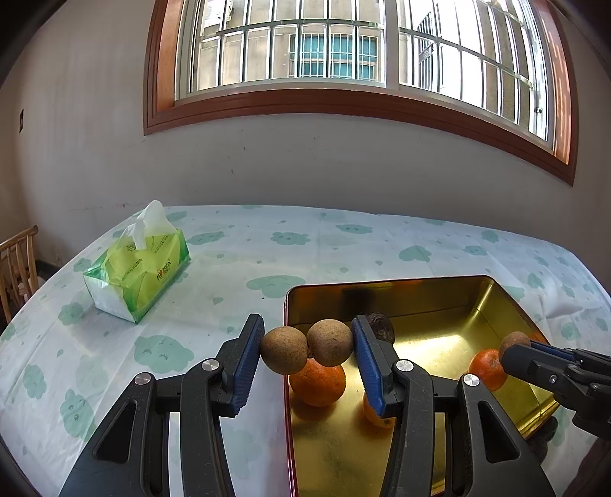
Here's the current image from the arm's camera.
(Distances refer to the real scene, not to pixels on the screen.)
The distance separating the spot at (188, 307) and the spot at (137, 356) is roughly 3.3 inches.
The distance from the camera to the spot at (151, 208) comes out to 9.0 inches.
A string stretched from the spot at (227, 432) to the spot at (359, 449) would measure 3.7 inches.
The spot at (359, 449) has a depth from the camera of 4.7 inches.
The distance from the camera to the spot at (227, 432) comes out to 5.0 inches.
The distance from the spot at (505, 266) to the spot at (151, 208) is 22.5 inches.
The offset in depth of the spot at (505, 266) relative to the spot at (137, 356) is 6.1 inches.
